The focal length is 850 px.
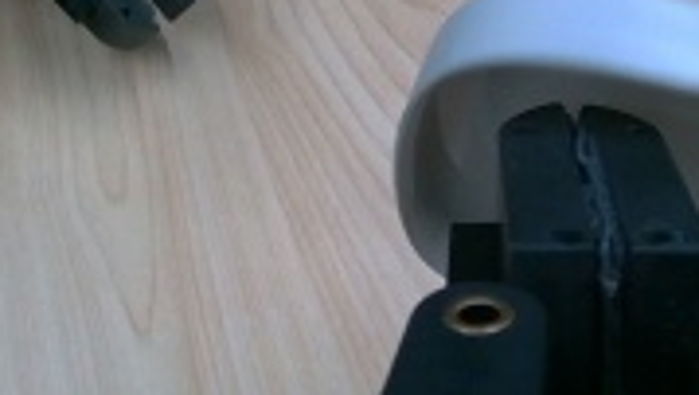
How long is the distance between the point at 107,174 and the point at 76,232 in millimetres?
23

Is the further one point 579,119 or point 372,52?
point 372,52

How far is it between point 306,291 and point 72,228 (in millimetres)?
77

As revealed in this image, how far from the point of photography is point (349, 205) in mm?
291

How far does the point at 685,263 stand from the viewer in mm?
74

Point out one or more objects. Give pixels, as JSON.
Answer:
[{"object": "grey-white lid", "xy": [693, 68]}]

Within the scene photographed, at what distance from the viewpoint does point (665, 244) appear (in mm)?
76

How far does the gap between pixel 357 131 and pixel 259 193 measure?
41mm

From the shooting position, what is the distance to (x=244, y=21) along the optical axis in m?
0.335

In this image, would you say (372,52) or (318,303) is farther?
(372,52)

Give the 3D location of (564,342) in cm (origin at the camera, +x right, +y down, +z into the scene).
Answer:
(2.0, 1.3, 7.8)

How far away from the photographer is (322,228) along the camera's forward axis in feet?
0.940

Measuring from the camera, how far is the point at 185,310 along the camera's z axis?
0.894 ft

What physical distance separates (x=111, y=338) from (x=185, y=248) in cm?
3.4

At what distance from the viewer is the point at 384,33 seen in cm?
33.2

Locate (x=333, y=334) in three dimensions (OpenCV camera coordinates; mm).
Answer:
(-3, 41, 267)

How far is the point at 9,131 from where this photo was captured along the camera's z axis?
1.013ft
